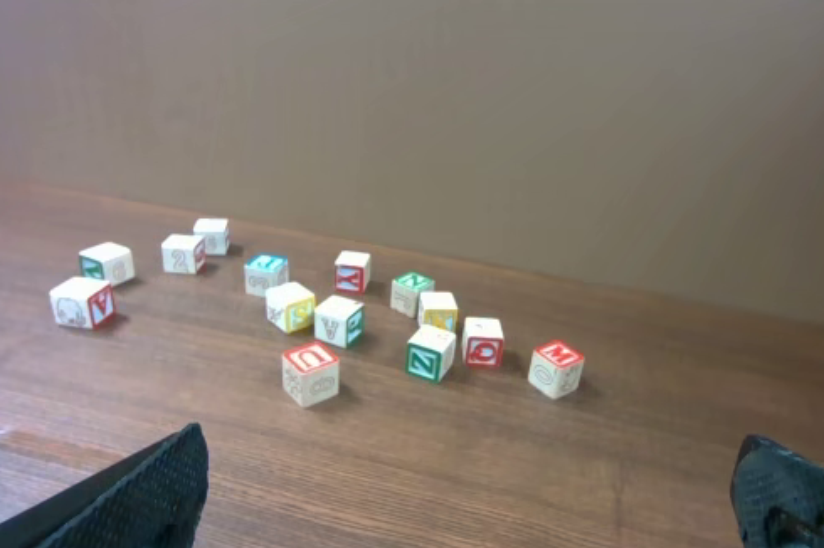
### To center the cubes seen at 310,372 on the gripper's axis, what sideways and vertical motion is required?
left by 112 millimetres; down by 155 millimetres

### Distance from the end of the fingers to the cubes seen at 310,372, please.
~305 millimetres

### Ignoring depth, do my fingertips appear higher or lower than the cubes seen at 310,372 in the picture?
lower

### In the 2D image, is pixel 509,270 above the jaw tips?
yes

